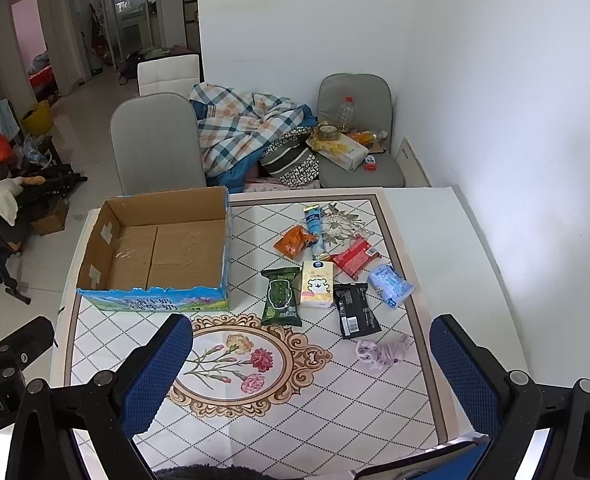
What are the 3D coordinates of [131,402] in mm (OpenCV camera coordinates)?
(-50, 49, 65)

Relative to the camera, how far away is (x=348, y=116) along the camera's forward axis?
1263mm

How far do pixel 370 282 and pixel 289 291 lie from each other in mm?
184

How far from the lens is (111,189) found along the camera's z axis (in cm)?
171.9

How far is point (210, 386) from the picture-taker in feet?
1.528

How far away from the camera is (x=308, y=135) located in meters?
1.269

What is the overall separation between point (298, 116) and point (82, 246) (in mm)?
993

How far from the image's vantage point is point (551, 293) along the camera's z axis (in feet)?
1.460

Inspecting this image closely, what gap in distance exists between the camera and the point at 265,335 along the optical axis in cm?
53.2

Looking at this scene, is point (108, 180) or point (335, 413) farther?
point (108, 180)

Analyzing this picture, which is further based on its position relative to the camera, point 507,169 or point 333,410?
point 507,169

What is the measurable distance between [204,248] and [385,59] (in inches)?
46.10

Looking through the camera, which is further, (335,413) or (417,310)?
(417,310)

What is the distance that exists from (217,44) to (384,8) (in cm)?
76.0

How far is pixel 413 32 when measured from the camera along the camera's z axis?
946 millimetres

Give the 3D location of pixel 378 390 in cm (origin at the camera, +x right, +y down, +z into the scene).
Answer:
(15.5, 28.7, 47.0)

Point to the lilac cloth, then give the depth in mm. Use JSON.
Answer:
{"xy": [382, 350], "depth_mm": 477}

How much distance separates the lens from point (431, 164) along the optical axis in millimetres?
1002
